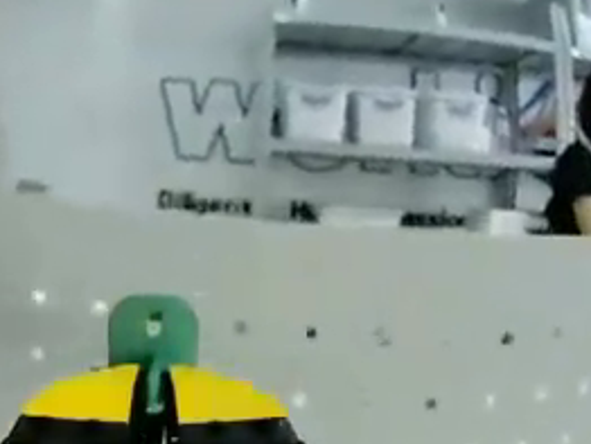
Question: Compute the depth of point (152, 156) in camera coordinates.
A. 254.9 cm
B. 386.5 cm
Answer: A

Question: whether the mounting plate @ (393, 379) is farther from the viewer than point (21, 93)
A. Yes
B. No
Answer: B

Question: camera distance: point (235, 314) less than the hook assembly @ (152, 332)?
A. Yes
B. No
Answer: B

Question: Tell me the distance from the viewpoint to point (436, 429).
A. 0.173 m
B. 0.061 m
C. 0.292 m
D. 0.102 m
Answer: A

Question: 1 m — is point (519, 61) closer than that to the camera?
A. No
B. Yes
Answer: A

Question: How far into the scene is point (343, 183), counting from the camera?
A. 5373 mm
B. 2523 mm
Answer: B

